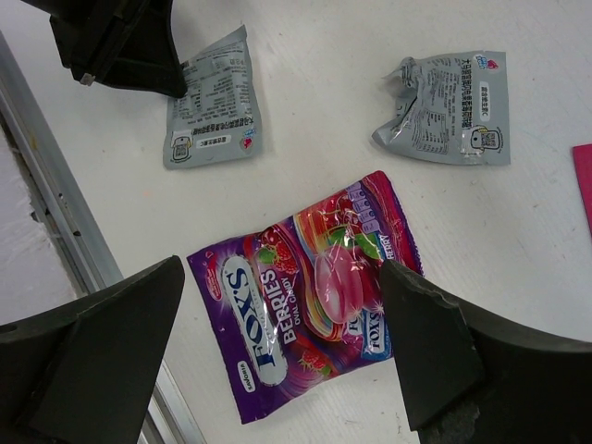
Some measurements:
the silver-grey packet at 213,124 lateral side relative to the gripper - left
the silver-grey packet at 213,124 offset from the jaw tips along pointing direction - 175 millimetres
